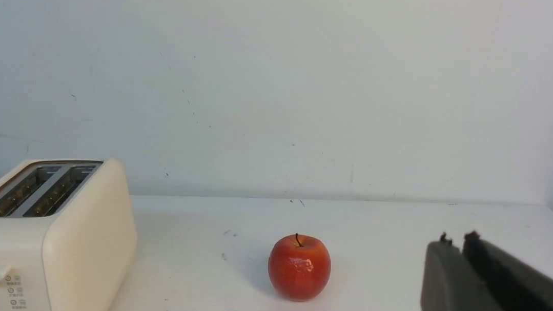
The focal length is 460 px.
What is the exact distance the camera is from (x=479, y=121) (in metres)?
0.78

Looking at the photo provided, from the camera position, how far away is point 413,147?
0.81m

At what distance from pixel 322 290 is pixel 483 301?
1.674ft

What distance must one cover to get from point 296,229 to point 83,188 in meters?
0.36

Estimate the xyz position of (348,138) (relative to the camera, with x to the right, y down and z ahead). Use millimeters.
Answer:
(126, -29, 808)

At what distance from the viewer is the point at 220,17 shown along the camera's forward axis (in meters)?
0.74

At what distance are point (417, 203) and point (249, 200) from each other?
1.001 ft

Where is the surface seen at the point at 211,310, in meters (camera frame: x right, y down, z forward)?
(-0.080, 0.194, 0.577)

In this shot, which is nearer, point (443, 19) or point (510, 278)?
point (510, 278)

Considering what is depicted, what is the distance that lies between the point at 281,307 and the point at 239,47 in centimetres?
41.0

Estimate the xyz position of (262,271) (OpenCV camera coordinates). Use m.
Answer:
(-0.019, 0.163, 0.652)

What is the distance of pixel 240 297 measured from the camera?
0.60 metres

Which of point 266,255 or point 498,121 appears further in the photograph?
point 498,121

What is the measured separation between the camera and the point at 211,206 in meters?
0.85

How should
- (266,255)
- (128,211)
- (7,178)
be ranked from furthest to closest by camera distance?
(266,255), (128,211), (7,178)

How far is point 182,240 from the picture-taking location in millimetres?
736

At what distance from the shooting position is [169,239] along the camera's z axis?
0.74 meters

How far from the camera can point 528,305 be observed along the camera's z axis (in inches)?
3.34

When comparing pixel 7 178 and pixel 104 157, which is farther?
pixel 104 157

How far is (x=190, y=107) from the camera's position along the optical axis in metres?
0.80

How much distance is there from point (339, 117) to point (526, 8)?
0.32 meters

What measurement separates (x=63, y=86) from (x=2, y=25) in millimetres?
130

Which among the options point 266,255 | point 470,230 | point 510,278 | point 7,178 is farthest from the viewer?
point 470,230
